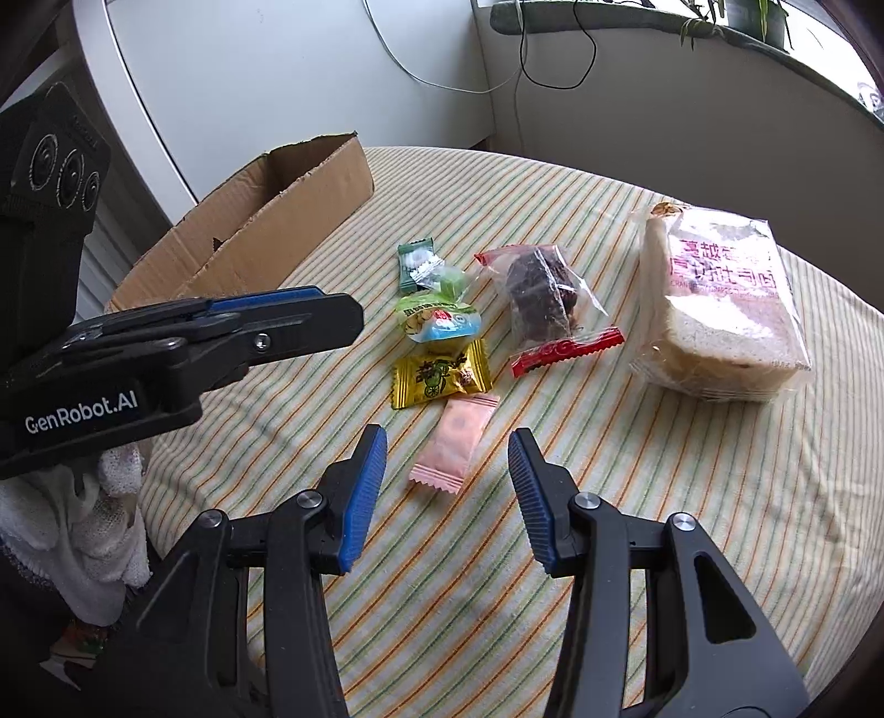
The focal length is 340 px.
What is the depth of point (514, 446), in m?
0.109
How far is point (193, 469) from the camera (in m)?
0.149
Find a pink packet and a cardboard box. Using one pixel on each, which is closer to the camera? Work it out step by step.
Pink packet: at (443, 462), depth: about 12.8 cm
Cardboard box: at (256, 228), depth: about 19.0 cm
Compare the depths: 12.8 < 19.0
Closer to the camera: pink packet
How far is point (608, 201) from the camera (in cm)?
21.8
